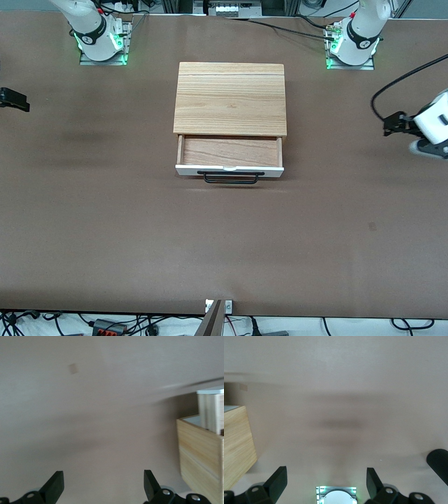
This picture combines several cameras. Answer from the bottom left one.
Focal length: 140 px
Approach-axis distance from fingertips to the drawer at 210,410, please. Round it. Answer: approx. 19 cm
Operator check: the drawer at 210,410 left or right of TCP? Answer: right
